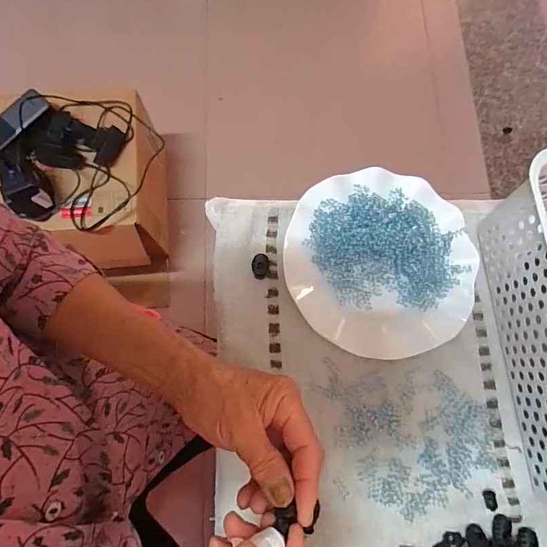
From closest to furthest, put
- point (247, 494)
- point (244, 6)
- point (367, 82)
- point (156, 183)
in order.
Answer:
point (247, 494) → point (156, 183) → point (244, 6) → point (367, 82)

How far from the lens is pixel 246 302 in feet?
1.289

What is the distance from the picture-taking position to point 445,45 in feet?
4.100

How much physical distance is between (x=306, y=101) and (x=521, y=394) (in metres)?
1.564

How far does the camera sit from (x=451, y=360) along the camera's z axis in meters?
0.385

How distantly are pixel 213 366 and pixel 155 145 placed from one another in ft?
1.915

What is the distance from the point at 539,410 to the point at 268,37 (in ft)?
5.047

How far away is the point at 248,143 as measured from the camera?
74.28 inches

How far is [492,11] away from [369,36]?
38.3 centimetres

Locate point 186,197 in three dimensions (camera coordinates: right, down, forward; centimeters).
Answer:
(-20.6, -18.0, 95.0)

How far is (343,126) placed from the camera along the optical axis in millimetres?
1739

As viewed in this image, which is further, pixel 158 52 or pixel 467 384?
pixel 158 52

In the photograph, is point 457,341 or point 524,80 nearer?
point 457,341

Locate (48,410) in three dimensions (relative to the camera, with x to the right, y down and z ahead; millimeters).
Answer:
(-175, 106, 315)

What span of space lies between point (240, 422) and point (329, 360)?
131 millimetres

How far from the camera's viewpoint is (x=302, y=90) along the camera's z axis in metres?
1.644

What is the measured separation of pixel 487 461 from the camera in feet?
1.196

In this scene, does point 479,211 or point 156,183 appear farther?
point 156,183

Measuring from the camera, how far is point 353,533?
35.0 cm

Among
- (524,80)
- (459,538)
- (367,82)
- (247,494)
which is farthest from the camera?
(367,82)

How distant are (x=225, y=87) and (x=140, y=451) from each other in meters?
1.604

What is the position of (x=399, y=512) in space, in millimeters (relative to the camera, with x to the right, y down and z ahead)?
(110, 210, 353)

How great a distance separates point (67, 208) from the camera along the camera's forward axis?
69.3 centimetres
